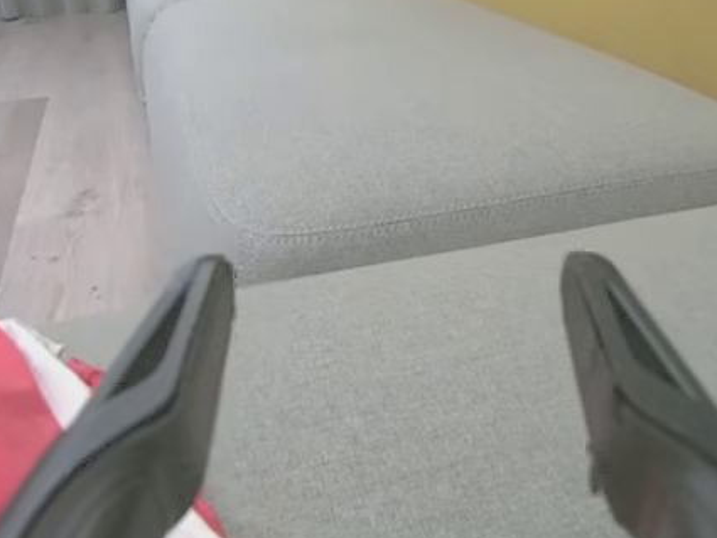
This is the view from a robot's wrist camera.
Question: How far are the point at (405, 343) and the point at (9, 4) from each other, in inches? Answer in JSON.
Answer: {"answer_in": 137.3}

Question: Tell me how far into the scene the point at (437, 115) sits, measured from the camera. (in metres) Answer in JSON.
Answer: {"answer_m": 0.740}

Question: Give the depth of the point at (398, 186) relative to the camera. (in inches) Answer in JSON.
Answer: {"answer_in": 25.5}

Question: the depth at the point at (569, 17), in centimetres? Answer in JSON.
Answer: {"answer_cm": 118.7}

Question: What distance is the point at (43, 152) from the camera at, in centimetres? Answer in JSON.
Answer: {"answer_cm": 184.4}

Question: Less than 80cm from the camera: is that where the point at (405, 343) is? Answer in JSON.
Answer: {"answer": true}

